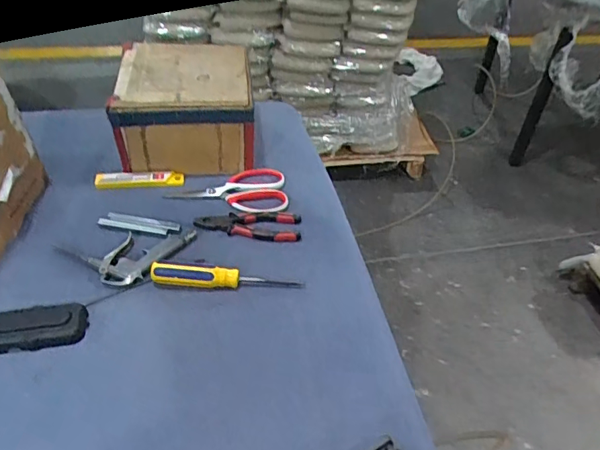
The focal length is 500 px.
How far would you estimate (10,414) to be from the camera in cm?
53.3

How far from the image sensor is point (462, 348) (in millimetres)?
1498

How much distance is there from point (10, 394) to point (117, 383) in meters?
0.11

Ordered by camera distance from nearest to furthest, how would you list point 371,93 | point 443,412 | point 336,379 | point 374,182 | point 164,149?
point 336,379 → point 164,149 → point 443,412 → point 371,93 → point 374,182

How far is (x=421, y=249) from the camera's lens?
1.78 meters

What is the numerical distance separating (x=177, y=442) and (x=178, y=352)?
0.10 meters

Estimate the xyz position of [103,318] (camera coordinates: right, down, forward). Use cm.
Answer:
(-24.1, 11.5, 61.9)

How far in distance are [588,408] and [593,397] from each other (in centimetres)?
4.2

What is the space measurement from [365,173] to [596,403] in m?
1.07

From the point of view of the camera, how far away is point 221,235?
710 millimetres

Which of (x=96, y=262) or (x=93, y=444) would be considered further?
(x=96, y=262)

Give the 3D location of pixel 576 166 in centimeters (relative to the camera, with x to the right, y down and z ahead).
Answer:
(106.7, -22.4, 193.8)

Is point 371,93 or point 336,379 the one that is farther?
point 371,93

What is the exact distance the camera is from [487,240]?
1.78 metres

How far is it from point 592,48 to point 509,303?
0.85 meters

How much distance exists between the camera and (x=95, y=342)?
1.963 ft

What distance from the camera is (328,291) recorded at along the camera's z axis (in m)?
0.67

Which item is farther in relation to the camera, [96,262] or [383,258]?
[383,258]

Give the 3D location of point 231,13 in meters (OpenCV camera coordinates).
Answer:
(-0.219, -0.675, 1.606)

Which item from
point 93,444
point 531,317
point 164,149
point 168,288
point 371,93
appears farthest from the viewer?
point 371,93

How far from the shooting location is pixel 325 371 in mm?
597

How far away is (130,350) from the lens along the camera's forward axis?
59.9 cm

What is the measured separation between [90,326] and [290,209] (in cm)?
32.6
